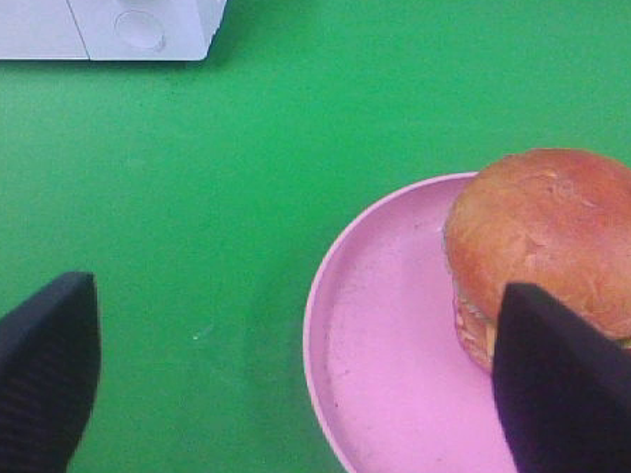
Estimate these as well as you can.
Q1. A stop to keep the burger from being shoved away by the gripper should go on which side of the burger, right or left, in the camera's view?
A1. right

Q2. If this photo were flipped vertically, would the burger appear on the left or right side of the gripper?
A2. right

